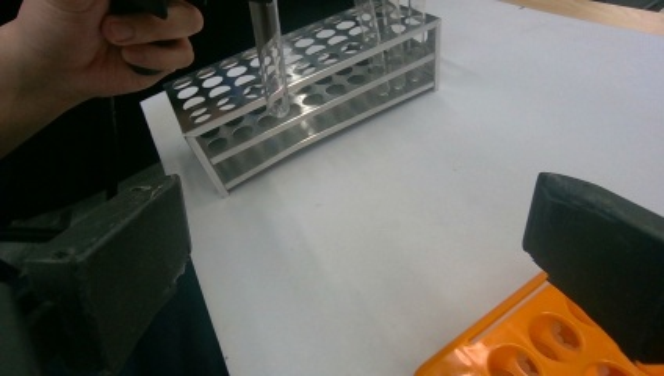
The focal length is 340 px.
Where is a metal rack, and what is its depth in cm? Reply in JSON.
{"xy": [240, 140], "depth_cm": 28.5}
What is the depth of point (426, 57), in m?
0.326
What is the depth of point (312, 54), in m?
0.304
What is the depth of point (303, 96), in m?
0.304
